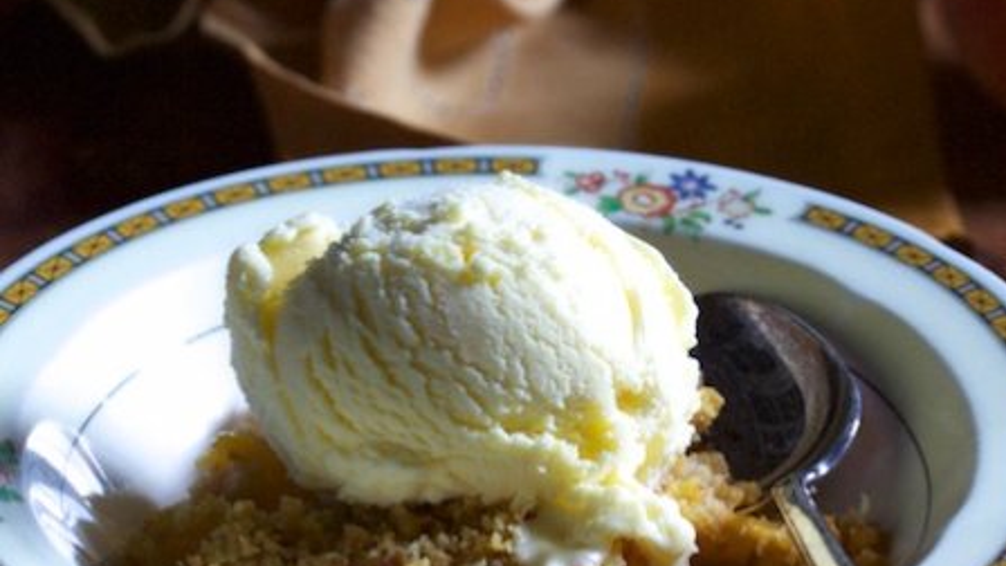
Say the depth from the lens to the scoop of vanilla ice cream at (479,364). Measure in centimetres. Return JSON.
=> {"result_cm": 54.8}
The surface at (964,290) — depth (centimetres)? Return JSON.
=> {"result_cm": 58.9}
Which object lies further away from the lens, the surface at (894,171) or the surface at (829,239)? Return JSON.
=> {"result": "surface at (894,171)"}
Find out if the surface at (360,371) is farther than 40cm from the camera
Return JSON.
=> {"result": true}
